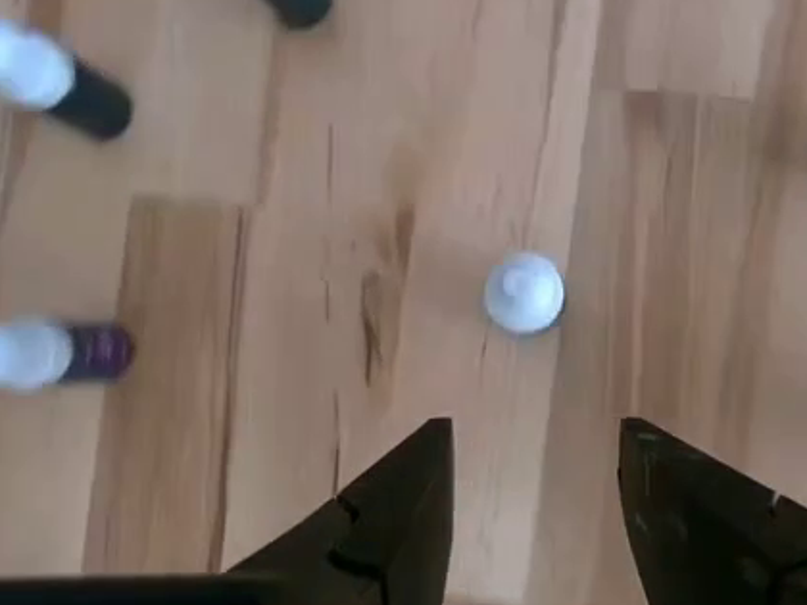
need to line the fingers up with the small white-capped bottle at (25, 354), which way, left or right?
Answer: Left
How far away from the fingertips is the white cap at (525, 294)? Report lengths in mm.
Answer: Roughly 38 millimetres
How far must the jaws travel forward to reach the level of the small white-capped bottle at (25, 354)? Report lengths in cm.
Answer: Roughly 4.2 centimetres
